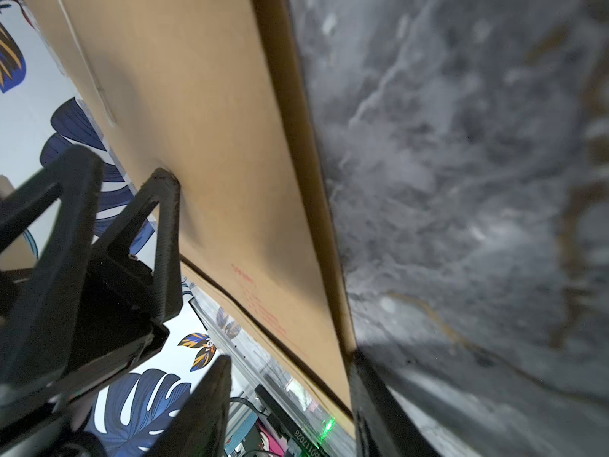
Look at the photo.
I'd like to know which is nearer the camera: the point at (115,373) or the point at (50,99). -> The point at (115,373)
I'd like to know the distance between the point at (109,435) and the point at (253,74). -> 0.591 m
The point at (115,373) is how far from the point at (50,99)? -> 0.325 m
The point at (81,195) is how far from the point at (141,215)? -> 0.064 m
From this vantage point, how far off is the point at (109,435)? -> 0.412 m
